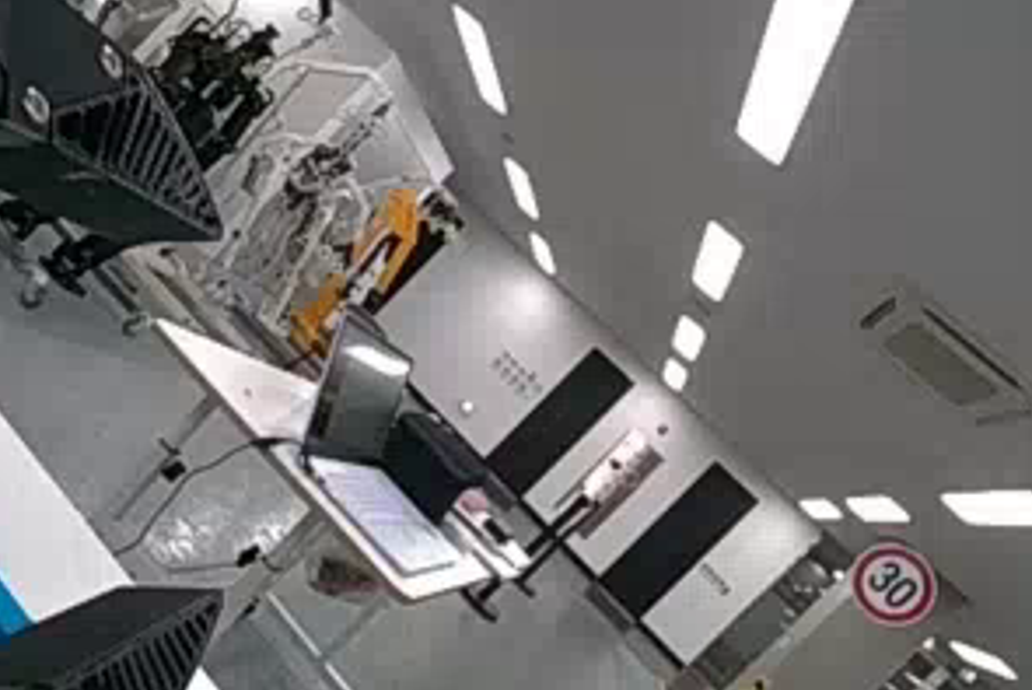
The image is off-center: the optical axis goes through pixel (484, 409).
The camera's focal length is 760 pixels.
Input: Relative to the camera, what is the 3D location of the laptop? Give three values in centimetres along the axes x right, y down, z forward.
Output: (-20.1, -6.2, 128.7)
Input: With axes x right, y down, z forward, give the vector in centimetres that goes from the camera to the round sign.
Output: (233.0, 91.5, 433.8)
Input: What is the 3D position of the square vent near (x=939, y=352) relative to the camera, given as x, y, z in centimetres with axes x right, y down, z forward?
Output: (227.7, -28.9, 378.0)
